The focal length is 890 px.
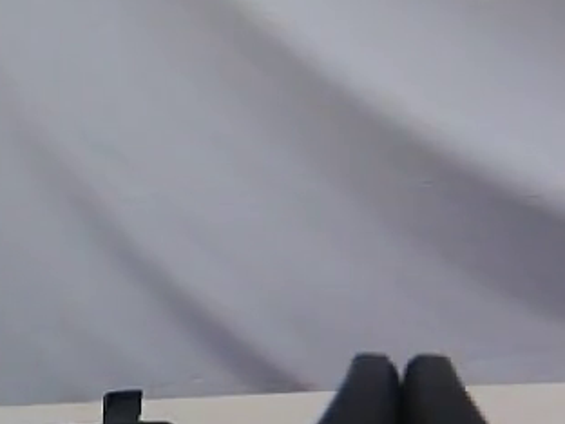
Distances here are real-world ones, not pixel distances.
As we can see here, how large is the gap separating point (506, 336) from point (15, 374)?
490 millimetres

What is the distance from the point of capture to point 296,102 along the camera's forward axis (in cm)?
80.1

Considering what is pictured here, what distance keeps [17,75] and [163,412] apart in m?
0.328

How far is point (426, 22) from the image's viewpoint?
2.485 feet

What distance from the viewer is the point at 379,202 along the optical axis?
2.725ft

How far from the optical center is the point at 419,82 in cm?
77.8

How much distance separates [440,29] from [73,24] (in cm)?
31.8

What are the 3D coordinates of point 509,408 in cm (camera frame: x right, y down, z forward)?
(17.2, 14.9, 66.5)

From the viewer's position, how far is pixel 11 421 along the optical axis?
72.7 centimetres

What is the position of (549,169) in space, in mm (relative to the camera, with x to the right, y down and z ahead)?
(245, -39, 799)

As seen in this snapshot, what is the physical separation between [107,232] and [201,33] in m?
0.215

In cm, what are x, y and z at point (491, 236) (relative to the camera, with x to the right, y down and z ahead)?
(19.9, 2.3, 83.5)

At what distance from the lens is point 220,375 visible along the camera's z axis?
0.906 meters

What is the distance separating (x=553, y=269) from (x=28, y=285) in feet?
1.669

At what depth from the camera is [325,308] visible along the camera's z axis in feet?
2.886

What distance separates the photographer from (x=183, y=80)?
80.5 cm

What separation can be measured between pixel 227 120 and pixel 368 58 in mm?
141

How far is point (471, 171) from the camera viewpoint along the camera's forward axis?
803mm
